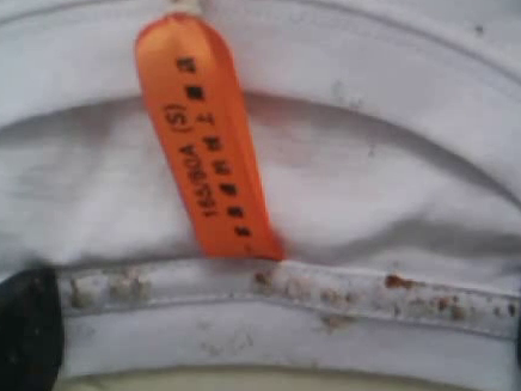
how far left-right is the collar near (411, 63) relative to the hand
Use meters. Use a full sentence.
The side offset from the fingertips to the collar near (411, 63) works out to 0.020 m right.
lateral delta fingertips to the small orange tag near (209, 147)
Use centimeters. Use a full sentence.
Seen from the wrist camera, the small orange tag near (209, 147) is offset from the fingertips by 1.4 cm left.
